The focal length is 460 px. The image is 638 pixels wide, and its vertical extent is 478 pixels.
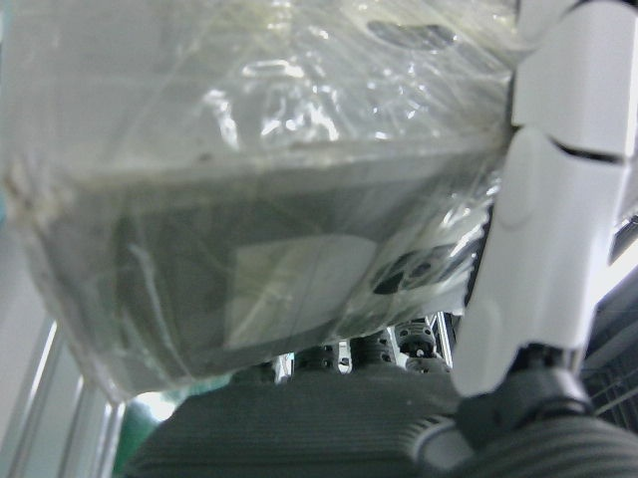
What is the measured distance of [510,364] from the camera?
0.124 metres

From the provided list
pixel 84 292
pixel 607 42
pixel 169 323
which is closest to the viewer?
pixel 607 42

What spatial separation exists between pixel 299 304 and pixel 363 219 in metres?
0.053

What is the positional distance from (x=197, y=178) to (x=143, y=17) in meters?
0.077

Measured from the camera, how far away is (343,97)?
15.8 centimetres

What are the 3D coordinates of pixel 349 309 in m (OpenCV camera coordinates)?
(0.014, 0.032, 0.224)

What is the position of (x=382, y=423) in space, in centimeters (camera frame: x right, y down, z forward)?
(1.8, 5.2, 13.1)

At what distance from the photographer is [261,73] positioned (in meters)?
0.158

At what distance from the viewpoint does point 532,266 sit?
0.123 m

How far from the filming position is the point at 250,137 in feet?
0.454

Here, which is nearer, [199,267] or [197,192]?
[197,192]

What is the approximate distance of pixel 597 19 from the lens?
0.406 ft

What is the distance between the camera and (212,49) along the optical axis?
0.528ft

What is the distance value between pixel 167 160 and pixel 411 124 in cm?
8.0

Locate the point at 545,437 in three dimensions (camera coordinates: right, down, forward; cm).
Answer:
(4.9, 4.3, 10.1)

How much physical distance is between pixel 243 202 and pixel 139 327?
7.7 cm

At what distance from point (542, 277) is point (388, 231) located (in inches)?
2.67

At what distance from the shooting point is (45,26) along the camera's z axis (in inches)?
6.10

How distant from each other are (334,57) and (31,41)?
103mm

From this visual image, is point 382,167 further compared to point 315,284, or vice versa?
point 315,284

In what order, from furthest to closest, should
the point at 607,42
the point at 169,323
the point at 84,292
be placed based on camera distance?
the point at 169,323 → the point at 84,292 → the point at 607,42

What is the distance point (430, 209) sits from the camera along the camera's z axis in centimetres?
17.7
